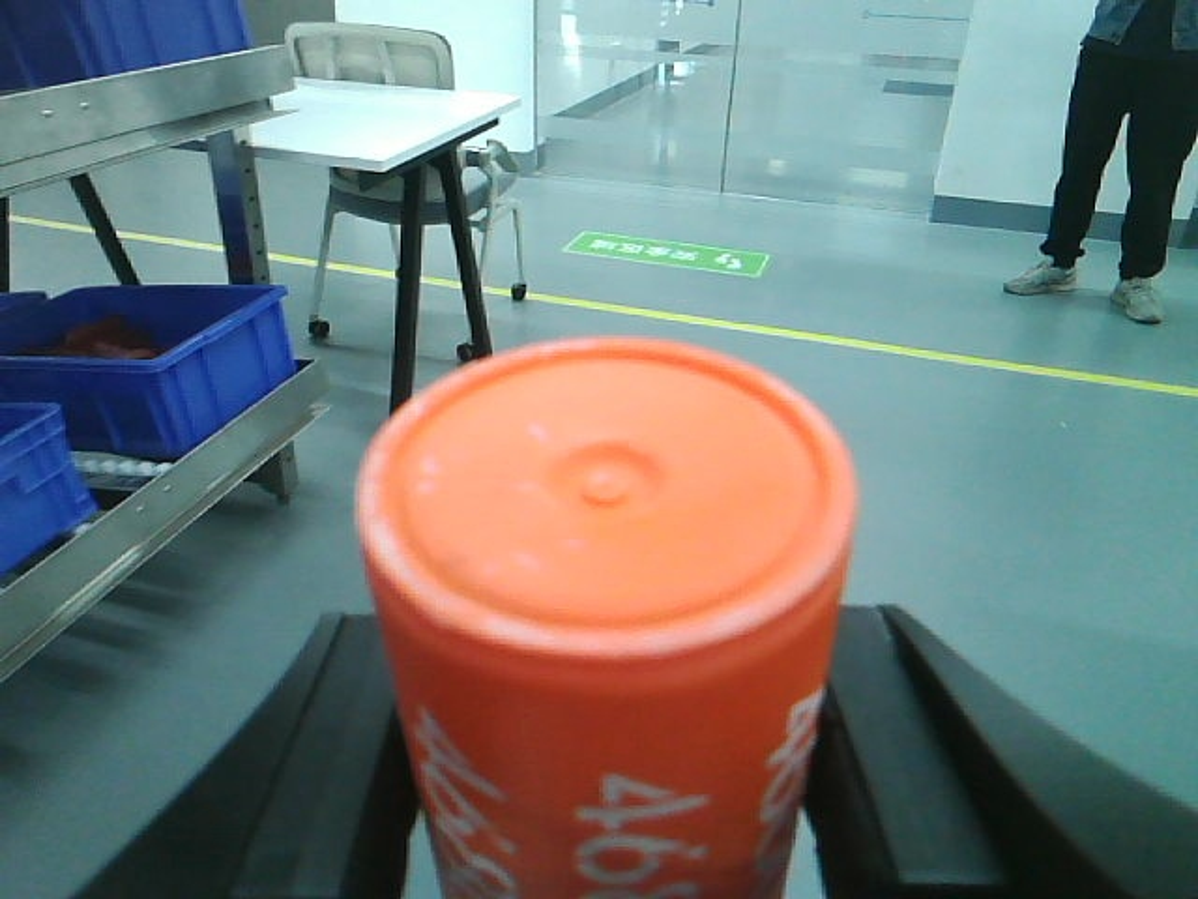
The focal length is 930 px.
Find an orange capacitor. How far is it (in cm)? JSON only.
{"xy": [611, 618], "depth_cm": 7.1}
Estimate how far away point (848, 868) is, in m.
0.082
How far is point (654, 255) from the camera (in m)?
3.416
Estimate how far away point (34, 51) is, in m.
1.147
